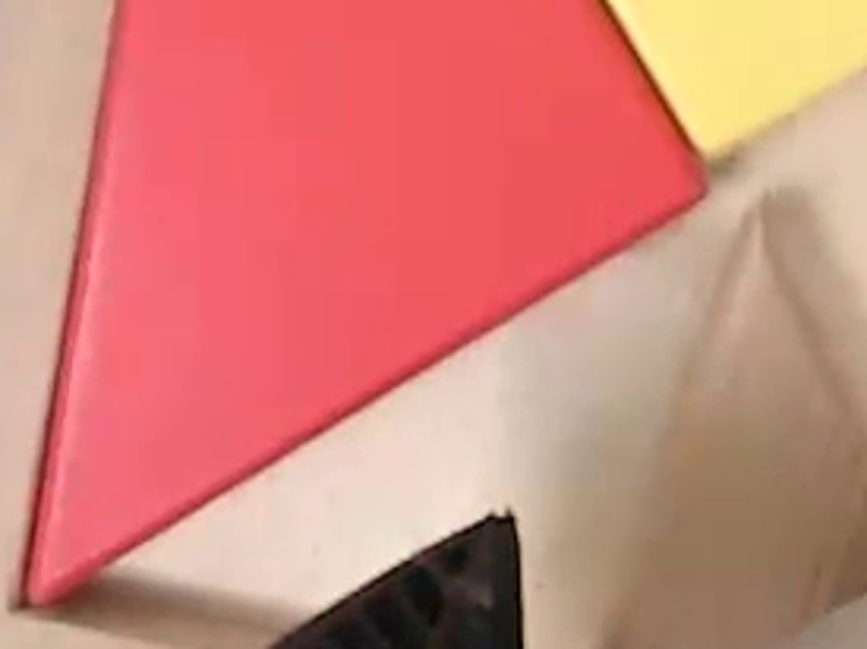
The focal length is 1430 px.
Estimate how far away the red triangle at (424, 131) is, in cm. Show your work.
Physical size ≈ 4.9 cm
Edge pixels: (107, 78), (701, 178)
Apparent size = √((701 − 107)² + (178 − 78)²) = 602 px
Distance from the camera = focal length × physical size ÷ apparent size = 1430 × 4.9 ÷ 602 = 11.6 cm
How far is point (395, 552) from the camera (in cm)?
13.4
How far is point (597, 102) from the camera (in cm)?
11.7
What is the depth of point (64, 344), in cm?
12.2
